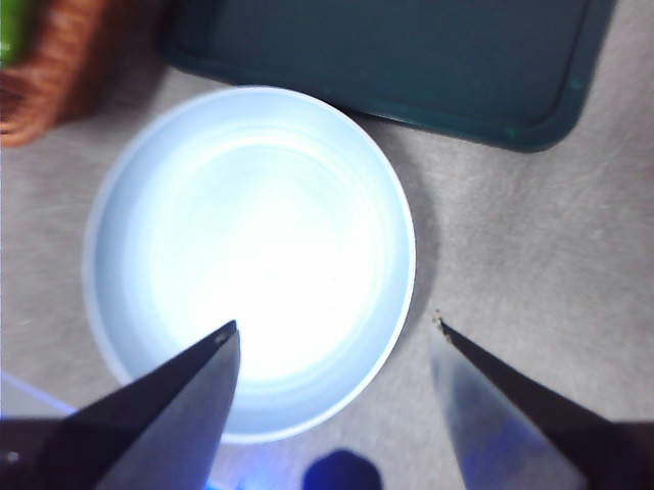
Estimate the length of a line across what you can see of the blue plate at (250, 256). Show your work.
Real span ≈ 19.7 cm
Opposite edges: (107, 179), (397, 339)
Span in the image = √((397 - 107)² + (339 - 179)²) = 331 px
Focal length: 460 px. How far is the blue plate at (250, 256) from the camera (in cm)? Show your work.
Distance from the camera = focal length · real span / span in the image = 460 · 19.7 / 331 = 27.4 cm
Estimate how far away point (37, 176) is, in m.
0.321
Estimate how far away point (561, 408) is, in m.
0.085
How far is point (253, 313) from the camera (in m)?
0.278
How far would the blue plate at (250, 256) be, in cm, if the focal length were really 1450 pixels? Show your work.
Distance from the camera = focal length · real span / span in the image = 1450 · 19.7 / 331 = 86.3 cm
